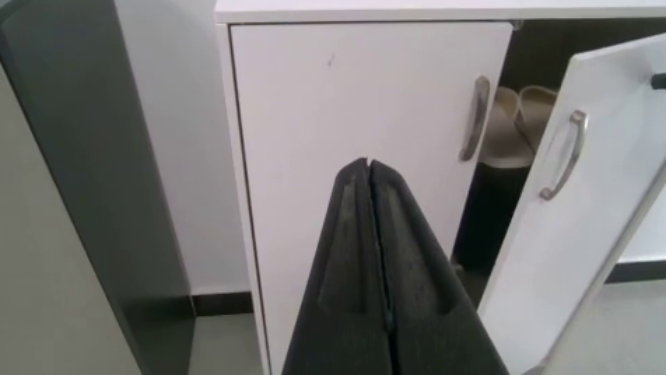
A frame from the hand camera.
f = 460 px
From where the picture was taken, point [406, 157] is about 481 millimeters away.
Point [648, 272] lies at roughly 1084 millimeters from the camera.
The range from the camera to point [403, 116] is 452 millimeters.
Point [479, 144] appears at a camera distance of 483 millimeters.
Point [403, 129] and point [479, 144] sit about 87 millimeters from each other.
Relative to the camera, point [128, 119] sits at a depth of 649 millimeters.
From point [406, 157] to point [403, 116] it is 48 millimeters.
